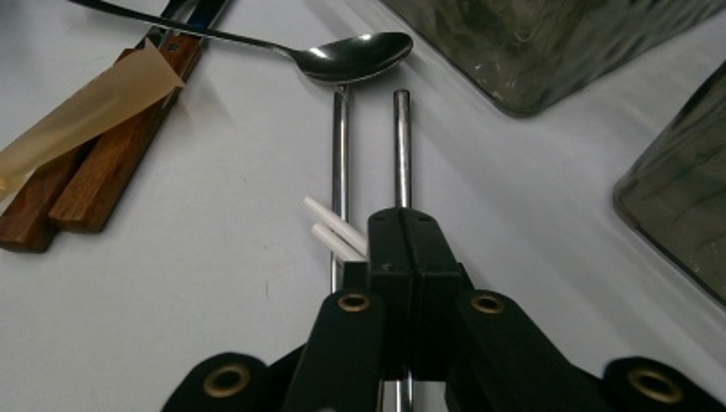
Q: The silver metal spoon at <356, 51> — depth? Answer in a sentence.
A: The silver metal spoon at <356, 51> appears at a camera distance of 15.9 cm.
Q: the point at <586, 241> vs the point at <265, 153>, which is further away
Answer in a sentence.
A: Between the point at <586, 241> and the point at <265, 153>, the one lying at greater depth is the point at <265, 153>.
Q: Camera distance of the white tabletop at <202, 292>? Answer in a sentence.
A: Looking through the camera, the white tabletop at <202, 292> is about 12.5 cm away.
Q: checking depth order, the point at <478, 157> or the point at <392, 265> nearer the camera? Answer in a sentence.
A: Between the point at <478, 157> and the point at <392, 265>, the one more in the foreground is the point at <392, 265>.
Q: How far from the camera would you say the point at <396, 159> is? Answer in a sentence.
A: The z-distance from the camera to the point at <396, 159> is 14.3 cm.
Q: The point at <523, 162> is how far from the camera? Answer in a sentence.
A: From where the picture was taken, the point at <523, 162> is about 14.1 cm away.
